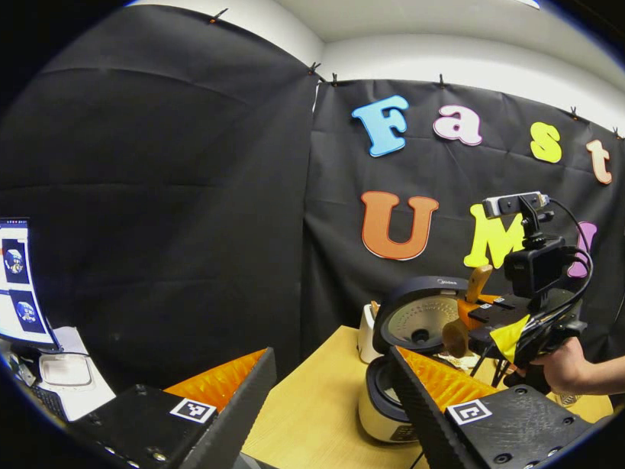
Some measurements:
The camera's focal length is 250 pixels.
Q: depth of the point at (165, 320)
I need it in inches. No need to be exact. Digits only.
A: 24
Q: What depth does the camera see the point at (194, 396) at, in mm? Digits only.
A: 76
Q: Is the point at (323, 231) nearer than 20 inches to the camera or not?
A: No
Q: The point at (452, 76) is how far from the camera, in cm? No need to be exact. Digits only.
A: 78
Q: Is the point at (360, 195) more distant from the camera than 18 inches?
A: Yes
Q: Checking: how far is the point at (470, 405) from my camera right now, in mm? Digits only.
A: 53
